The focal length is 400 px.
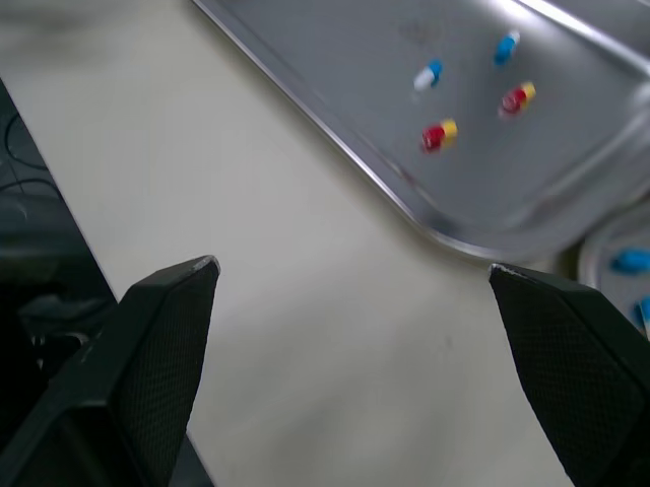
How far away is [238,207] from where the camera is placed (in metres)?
0.19

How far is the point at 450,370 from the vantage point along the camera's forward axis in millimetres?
150

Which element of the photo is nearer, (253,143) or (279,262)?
(279,262)

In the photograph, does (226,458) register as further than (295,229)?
No

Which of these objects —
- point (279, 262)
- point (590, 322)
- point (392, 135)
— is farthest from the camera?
point (392, 135)

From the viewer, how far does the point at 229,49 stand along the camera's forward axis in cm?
24.5

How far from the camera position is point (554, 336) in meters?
0.07

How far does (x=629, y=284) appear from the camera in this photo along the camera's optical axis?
164 millimetres

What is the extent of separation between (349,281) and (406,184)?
0.05m

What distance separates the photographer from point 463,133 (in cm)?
21.0

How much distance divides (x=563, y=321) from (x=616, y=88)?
21.9cm

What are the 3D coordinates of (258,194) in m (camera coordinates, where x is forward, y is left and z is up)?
(0.197, 0.034, 0.025)

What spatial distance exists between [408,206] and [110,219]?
142 millimetres

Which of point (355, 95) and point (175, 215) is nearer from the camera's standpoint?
point (175, 215)

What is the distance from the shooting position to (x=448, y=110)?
218 mm

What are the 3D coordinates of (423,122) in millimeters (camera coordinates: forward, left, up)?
(215, -52, 67)

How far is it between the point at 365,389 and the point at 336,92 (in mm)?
161

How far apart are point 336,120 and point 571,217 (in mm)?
111

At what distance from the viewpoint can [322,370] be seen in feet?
0.51

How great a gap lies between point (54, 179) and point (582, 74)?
29.9cm

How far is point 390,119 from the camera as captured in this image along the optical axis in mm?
216

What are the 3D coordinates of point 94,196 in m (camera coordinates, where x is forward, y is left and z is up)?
(0.198, 0.117, 0.025)

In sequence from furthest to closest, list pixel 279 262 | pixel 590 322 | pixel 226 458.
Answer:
pixel 279 262 > pixel 226 458 > pixel 590 322
